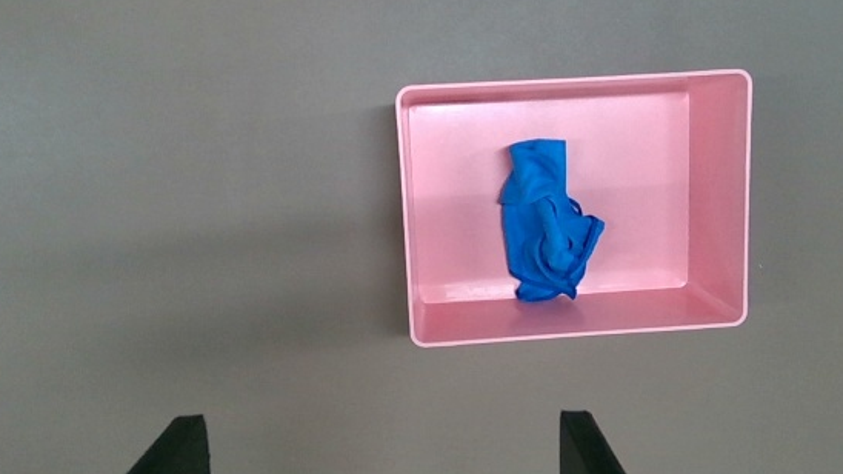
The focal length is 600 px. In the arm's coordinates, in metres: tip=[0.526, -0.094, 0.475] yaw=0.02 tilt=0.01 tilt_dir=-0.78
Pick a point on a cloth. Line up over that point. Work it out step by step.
Cloth: at (551, 239)
Spot straight below the gripper: (405, 221)
Gap right in the picture: about 0.140 m
Gap up in the picture: about -0.024 m
Picture right, in the arm's axes = (cos(yaw), sin(yaw)) = (cos(0.02), sin(0.02)) = (1.000, 0.020)
Picture up, in the arm's axes = (-sin(yaw), cos(yaw)) = (-0.020, 1.000)
Move = gap right * picture right + gap up * picture up = 0.140 * (1.000, 0.020) + (-0.024) * (-0.020, 1.000) = (0.140, -0.021) m
New position = tip + move = (0.526, -0.094) + (0.140, -0.021) = (0.666, -0.115) m
Distance to move = sqrt(0.140^2 + (-0.021)^2) = 0.142 m
Lined up to begin with (within 0.02 m)? 0.142 >= 0.02, so no
